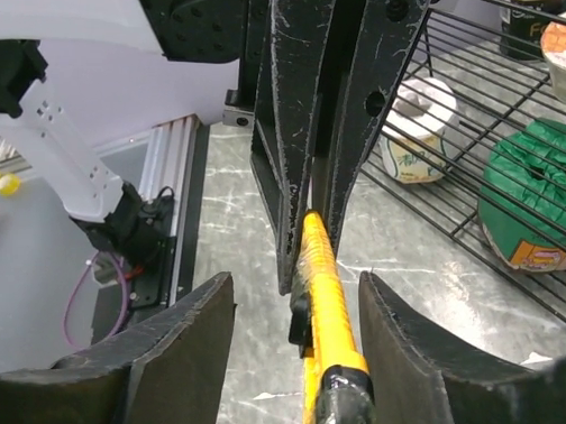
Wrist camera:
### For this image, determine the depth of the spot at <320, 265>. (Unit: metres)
0.125 metres

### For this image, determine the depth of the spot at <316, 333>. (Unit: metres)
0.093 metres

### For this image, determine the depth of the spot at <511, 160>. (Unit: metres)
0.410 metres

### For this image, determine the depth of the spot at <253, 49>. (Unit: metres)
0.183 metres

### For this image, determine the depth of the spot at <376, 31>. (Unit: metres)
0.153 metres

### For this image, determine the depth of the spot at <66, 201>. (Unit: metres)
0.556 metres

